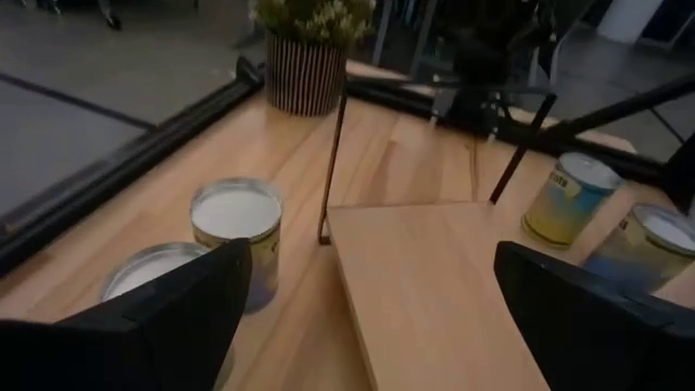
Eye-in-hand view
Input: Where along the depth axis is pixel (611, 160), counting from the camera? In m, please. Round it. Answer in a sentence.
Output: It's 0.62 meters away.
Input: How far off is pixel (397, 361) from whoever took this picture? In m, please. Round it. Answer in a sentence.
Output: The camera is 0.24 meters from pixel (397, 361).
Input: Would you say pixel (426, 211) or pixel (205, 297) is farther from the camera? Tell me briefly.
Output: Pixel (426, 211).
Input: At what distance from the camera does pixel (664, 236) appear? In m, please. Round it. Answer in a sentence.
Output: Pixel (664, 236) sits about 0.32 meters away.
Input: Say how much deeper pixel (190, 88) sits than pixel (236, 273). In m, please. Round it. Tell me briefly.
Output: Roughly 2.28 meters farther from the camera.
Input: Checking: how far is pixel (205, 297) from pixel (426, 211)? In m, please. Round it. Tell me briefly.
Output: Just about 0.31 meters.
